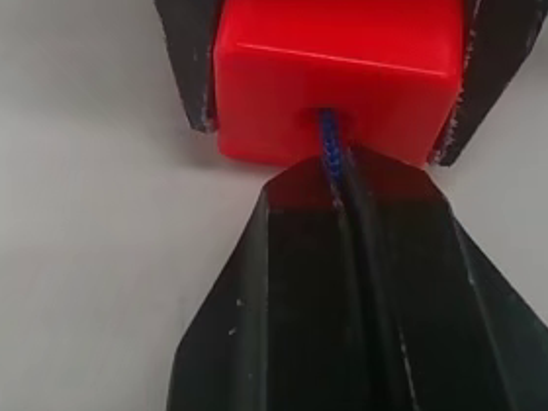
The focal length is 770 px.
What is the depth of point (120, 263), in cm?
10.8
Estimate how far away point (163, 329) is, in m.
0.10
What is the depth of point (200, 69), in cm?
9.8
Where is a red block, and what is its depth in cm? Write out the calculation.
Pixel: (343, 0)
Edge pixels: (221, 12), (462, 39)
Size in the image = √((462 - 221)² + (39 - 12)²) = 243 px
Physical size ≈ 2.9 cm
Distance from the camera = focal length · physical size / size in the image = 770 · 2.9 / 243 = 9.2 cm
